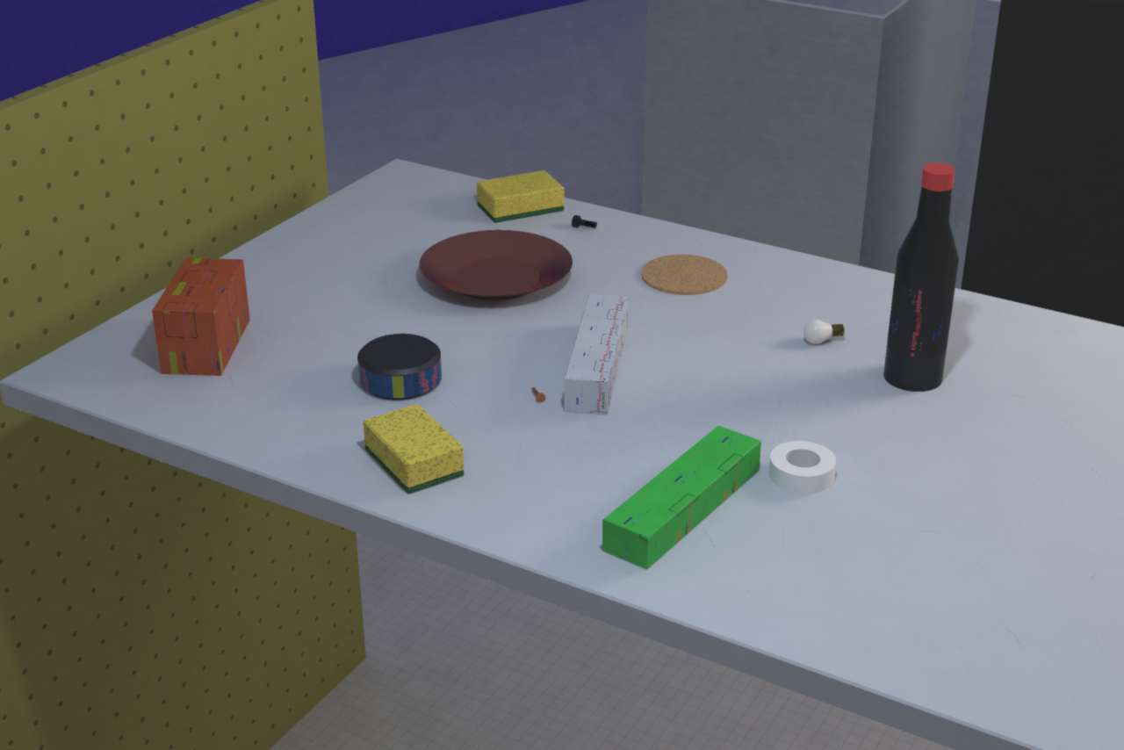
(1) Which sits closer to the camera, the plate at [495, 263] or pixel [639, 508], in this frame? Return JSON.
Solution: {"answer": "pixel [639, 508]"}
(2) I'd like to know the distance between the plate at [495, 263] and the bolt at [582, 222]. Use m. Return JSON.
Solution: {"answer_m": 0.15}
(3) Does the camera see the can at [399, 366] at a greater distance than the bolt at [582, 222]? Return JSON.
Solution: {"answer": false}
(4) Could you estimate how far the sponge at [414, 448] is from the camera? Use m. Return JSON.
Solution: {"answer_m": 1.45}
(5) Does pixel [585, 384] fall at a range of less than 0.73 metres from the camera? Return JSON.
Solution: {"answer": false}
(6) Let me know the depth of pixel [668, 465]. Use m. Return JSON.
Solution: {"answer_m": 1.49}
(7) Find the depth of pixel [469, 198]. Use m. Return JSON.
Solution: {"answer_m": 2.03}
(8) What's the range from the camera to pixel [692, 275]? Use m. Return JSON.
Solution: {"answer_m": 1.83}
